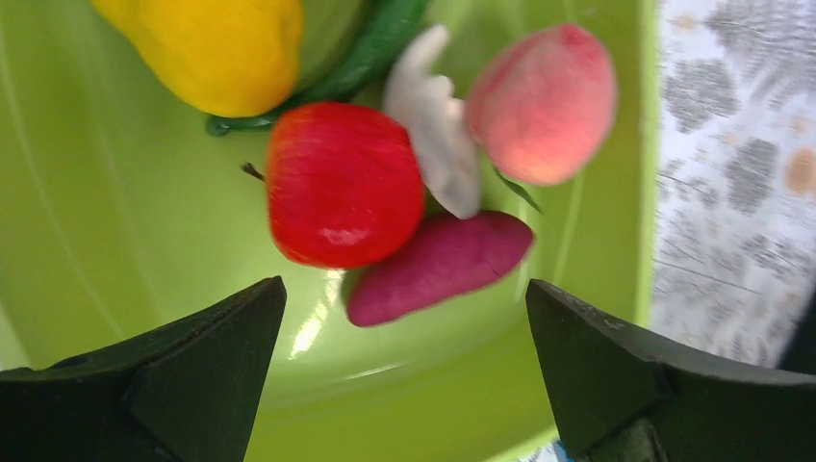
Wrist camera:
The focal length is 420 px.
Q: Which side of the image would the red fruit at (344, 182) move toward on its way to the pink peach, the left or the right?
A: right
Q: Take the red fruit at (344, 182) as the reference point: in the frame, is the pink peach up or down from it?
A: up
